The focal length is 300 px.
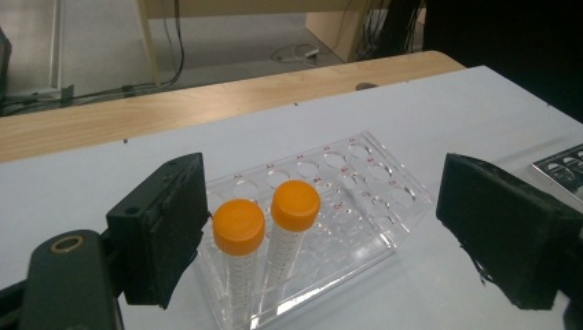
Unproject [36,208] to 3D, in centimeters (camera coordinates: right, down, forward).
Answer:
(-20.8, 3.5, 24.1)

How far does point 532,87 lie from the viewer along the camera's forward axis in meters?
0.991

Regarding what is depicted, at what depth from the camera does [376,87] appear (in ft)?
1.580

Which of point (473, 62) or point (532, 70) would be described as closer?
point (532, 70)

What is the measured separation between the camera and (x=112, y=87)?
1.492 meters

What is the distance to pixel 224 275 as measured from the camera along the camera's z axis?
0.152 meters

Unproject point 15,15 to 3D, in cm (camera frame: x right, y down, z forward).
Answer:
(-172.1, -93.4, 186.0)

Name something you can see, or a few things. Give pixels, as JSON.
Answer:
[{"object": "clear plastic rack", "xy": [343, 200]}]

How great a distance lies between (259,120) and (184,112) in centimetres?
10.1

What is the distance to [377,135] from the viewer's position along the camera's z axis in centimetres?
36.4

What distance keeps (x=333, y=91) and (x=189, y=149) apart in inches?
9.71

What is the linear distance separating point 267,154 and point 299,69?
162.0cm

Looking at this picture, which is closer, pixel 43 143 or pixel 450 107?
pixel 43 143

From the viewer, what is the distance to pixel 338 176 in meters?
0.212

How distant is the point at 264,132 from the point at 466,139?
25.9cm

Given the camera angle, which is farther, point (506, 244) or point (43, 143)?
point (43, 143)

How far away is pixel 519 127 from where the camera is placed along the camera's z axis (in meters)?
0.417

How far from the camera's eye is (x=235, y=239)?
114 mm
